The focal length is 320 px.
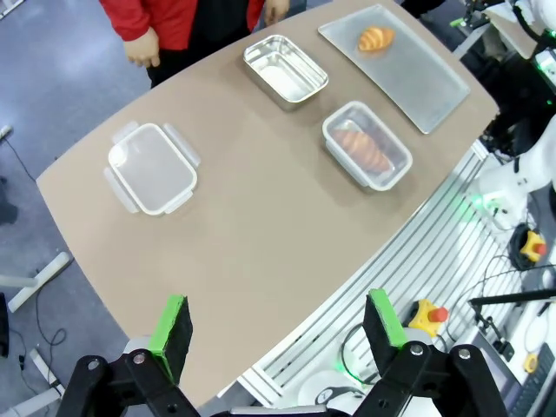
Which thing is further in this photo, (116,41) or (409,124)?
(116,41)

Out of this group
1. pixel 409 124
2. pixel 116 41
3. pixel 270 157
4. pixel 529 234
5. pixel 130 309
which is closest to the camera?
pixel 130 309

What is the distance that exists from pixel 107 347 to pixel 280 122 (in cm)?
127.1

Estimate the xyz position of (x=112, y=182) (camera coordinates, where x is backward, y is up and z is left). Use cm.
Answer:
(-57.8, 6.3, 33.6)

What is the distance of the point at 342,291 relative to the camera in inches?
29.20

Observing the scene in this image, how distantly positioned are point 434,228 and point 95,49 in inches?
83.36

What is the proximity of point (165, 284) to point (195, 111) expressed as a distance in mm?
368

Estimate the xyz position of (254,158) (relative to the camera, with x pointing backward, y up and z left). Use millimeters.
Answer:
(-641, 113, 47)

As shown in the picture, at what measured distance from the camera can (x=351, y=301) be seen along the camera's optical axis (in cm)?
73.8

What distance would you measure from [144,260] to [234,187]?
228 millimetres

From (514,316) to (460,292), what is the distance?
26.0cm

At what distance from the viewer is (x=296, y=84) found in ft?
2.298

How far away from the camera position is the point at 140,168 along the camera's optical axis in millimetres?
595

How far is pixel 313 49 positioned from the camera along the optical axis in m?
0.741

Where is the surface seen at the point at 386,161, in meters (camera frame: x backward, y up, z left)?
(-0.665, 0.116, -0.240)

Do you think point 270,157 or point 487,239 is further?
point 487,239

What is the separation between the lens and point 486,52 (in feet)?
5.593

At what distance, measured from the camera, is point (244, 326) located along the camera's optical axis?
0.557 meters

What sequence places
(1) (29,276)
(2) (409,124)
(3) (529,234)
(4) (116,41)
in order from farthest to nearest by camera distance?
(4) (116,41), (1) (29,276), (3) (529,234), (2) (409,124)

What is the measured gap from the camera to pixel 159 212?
0.573m

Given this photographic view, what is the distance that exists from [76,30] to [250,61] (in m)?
1.898

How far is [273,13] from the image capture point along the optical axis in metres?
0.794

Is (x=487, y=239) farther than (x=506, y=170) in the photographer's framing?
Yes
